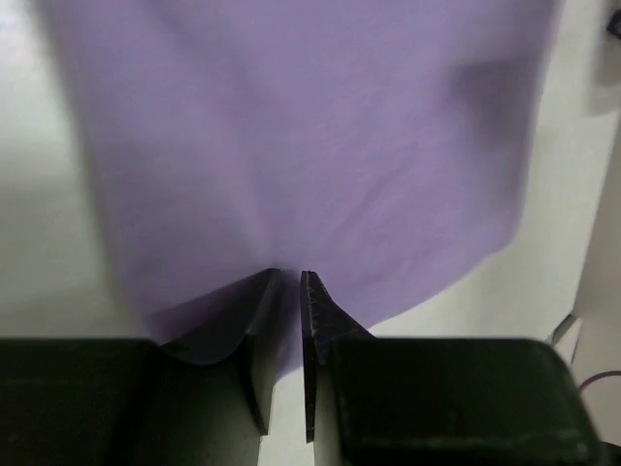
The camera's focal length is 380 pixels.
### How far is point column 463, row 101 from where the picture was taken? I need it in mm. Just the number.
220

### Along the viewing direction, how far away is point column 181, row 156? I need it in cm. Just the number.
11.6

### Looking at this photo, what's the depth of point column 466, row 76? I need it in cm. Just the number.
21.6

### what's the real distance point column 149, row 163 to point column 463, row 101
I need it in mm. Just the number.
185

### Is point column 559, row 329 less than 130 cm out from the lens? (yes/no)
Yes.

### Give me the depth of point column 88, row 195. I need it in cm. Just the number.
10.2

